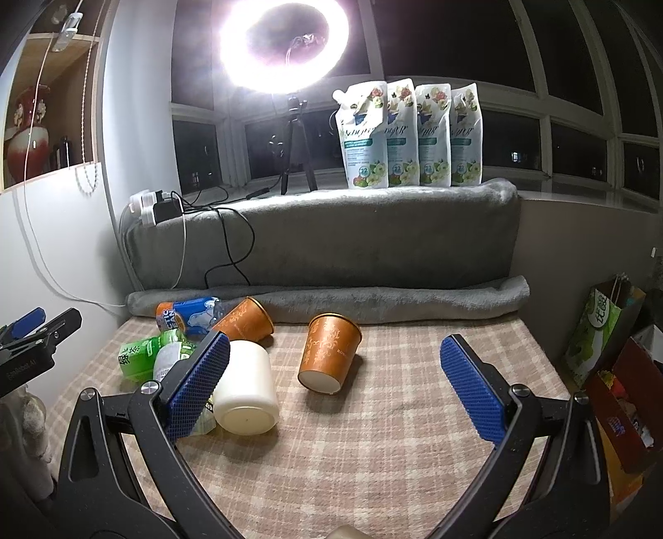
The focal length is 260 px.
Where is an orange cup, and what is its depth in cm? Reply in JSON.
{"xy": [335, 337], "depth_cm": 30.1}
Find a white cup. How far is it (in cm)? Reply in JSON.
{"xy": [245, 401], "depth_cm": 21.0}
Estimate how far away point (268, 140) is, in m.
1.140
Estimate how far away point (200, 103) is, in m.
0.868
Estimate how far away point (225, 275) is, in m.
0.473
